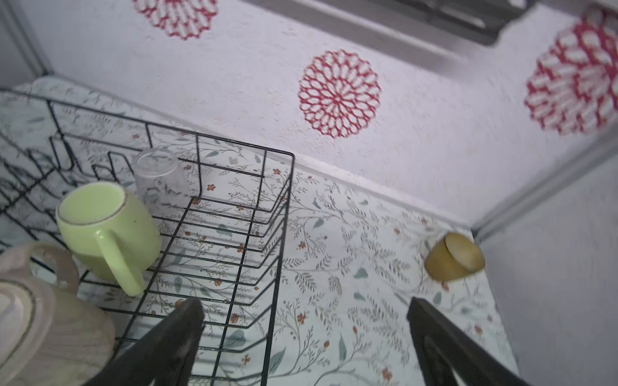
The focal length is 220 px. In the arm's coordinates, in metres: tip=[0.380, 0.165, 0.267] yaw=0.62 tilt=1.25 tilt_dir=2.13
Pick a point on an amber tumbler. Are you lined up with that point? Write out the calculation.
Amber tumbler: at (454, 257)
Where the gripper would land, going straight down: (265, 378)
Offset right in the image ~ 0.293 m
Offset up in the image ~ 0.144 m
Image right, in the arm's axes = (cos(yaw), sin(yaw)) = (cos(0.62), sin(0.62)) = (0.814, 0.581)
Image up, in the arm's axes = (-sin(yaw), cos(yaw)) = (-0.581, 0.814)
Move = offset right * image right + offset up * image up = 0.293 * (0.814, 0.581) + 0.144 * (-0.581, 0.814) = (0.155, 0.287) m
Goal = tip + move = (0.380, 0.165) + (0.155, 0.287) = (0.535, 0.452) m
Distance to move = sqrt(0.155**2 + 0.287**2) = 0.326 m
Lined up (within 0.02 m)? 0.326 >= 0.02, so no
